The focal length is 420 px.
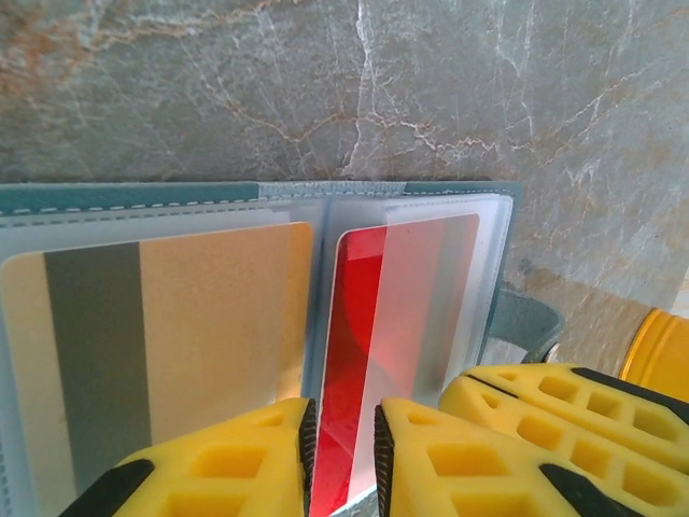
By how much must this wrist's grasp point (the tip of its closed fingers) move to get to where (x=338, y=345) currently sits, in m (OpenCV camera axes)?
(-0.001, -0.015, 0.005)

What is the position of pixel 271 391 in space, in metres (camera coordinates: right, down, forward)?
(-0.015, 0.029, 0.091)

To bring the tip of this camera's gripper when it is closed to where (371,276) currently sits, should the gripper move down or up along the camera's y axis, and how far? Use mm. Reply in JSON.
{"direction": "up", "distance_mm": 31}

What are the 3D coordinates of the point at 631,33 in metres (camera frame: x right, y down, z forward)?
(0.124, -0.096, 0.178)

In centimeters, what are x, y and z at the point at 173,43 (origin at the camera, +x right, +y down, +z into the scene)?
(-2.7, -3.5, 6.9)

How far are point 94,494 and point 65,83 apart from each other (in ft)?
0.190

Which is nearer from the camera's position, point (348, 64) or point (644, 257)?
point (348, 64)

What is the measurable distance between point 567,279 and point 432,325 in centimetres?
13.8

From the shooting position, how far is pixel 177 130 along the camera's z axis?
73mm

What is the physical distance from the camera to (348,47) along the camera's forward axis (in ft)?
0.297

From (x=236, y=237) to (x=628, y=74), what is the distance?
204 mm

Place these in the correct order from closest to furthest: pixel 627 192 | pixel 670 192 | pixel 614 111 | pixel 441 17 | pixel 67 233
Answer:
pixel 67 233, pixel 441 17, pixel 614 111, pixel 627 192, pixel 670 192

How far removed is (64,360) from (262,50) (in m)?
0.062

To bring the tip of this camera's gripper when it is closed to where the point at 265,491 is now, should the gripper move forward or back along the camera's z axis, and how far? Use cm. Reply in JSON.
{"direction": "back", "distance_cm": 3.6}

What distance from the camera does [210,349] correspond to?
78 mm

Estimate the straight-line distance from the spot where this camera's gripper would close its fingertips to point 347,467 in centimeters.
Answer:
3.4

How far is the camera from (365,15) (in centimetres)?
9.0

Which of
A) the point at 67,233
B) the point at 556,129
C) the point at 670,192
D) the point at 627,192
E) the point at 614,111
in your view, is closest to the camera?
the point at 67,233

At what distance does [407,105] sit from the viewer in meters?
0.107

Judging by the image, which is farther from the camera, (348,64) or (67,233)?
(348,64)

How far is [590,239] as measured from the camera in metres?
0.226

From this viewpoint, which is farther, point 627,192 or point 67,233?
point 627,192

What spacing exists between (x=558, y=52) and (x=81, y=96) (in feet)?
0.488

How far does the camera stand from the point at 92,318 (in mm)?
63

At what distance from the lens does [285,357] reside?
9.1 cm

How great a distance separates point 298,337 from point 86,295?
42 mm

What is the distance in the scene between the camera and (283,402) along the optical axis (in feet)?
0.281
